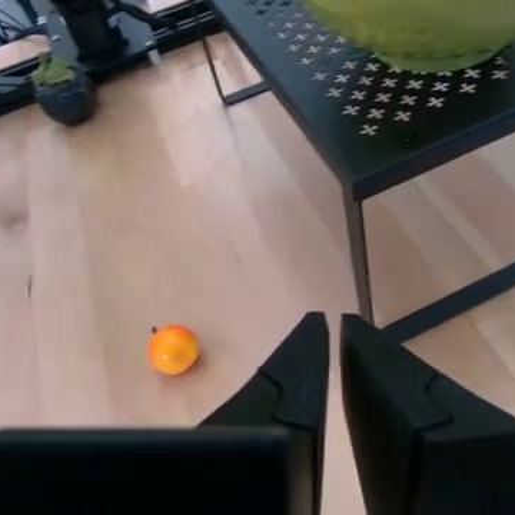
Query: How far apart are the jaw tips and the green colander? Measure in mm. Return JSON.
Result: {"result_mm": 118}
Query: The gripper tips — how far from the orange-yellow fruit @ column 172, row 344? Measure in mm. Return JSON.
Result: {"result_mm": 208}
